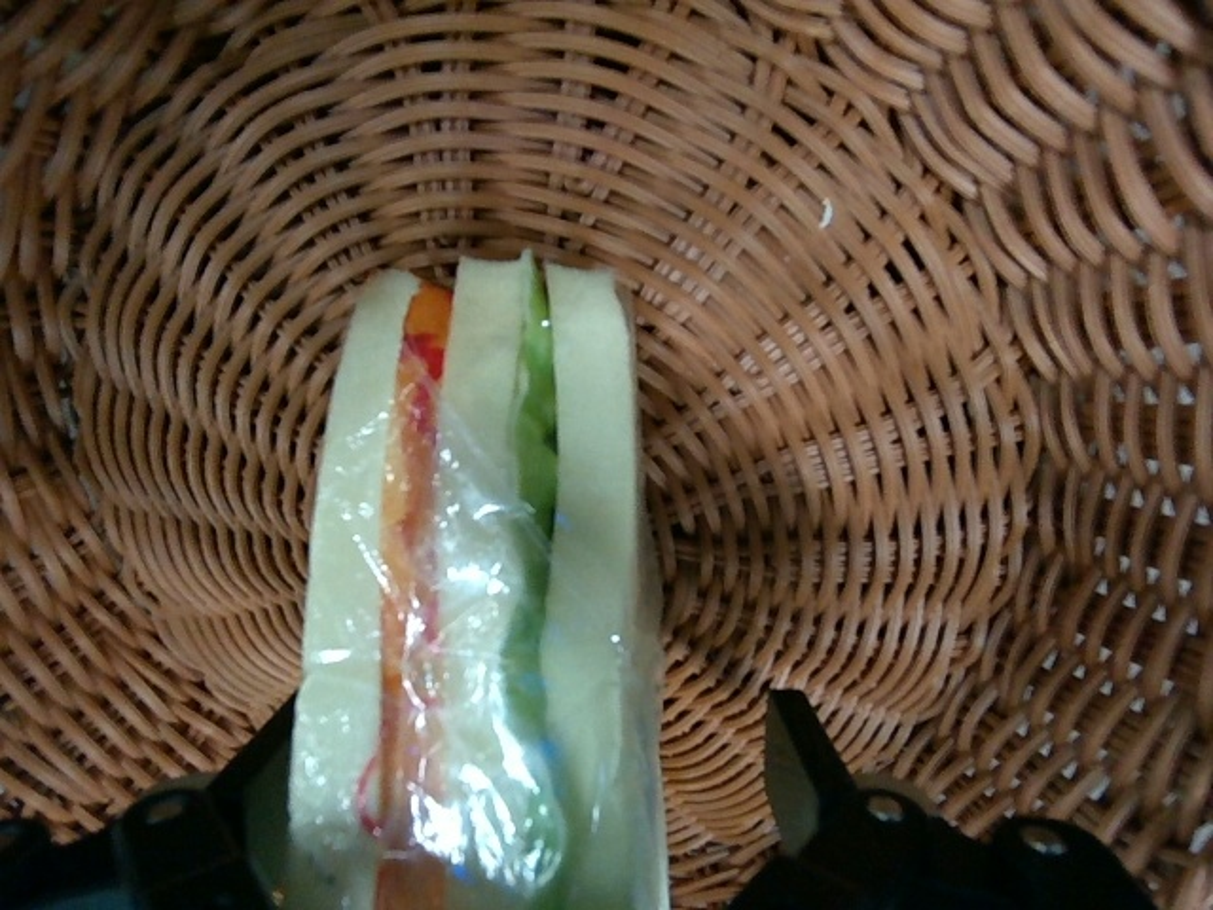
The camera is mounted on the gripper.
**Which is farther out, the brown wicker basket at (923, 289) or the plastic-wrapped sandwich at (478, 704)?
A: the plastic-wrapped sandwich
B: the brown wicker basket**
B

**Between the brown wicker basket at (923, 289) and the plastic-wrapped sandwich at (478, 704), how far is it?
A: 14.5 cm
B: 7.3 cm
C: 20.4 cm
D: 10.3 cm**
D

